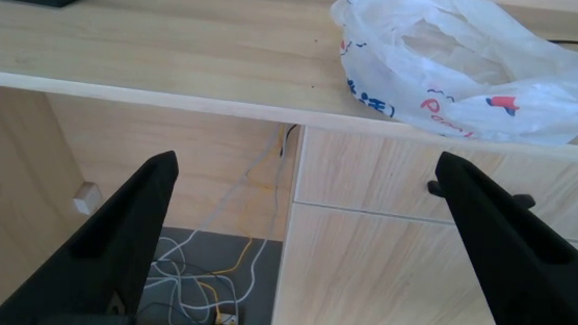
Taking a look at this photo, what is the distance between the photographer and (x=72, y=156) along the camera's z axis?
3.728ft

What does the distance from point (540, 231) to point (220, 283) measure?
1.245 metres

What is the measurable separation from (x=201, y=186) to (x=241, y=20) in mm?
746

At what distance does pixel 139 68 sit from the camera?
1.371 feet

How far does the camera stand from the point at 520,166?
39.8 cm

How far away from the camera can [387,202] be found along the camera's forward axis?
460mm

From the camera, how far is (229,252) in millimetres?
1307

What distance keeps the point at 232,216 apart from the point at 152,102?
94.5cm

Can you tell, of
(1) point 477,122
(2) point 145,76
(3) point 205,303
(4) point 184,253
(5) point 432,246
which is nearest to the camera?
(1) point 477,122

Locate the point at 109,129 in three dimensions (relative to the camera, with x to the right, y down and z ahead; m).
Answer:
(-0.550, -0.102, 1.053)

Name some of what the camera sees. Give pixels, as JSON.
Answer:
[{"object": "shopping bag", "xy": [451, 59]}]

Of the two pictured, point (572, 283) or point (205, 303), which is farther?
point (205, 303)

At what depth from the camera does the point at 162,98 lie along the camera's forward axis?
381 millimetres

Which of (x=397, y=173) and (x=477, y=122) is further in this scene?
(x=397, y=173)

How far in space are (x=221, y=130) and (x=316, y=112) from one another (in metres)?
0.677

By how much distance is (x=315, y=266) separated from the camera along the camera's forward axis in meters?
0.581

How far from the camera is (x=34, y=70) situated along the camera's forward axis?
397mm

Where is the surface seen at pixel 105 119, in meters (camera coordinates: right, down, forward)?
(-0.549, -0.128, 1.028)
